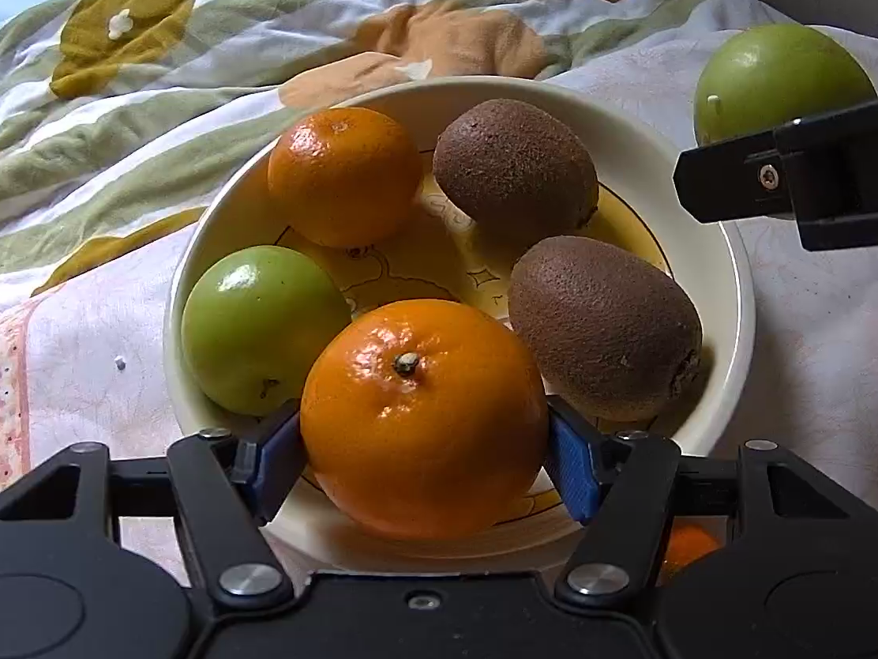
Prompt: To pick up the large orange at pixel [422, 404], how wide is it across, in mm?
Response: 54mm, roughly.

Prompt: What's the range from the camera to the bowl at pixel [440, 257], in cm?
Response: It's 23.0cm away.

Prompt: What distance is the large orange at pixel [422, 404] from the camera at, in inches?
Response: 4.6in from the camera.

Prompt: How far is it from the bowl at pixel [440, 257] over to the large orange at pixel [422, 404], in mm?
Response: Best guess: 118mm.

